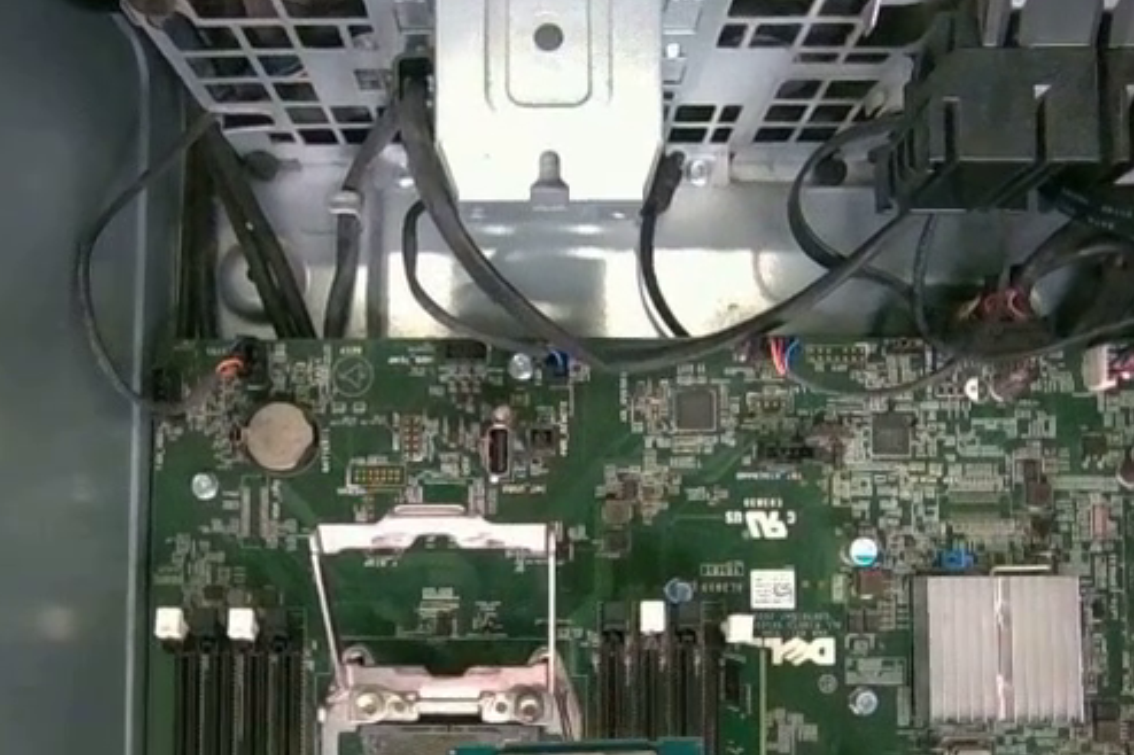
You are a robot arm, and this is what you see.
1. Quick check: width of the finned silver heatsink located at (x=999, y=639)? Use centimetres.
Roughly 4.6 centimetres.
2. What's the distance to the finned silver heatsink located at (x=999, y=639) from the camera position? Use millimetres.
That's 255 millimetres.
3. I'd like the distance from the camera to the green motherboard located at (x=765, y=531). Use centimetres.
26.8 centimetres or so.
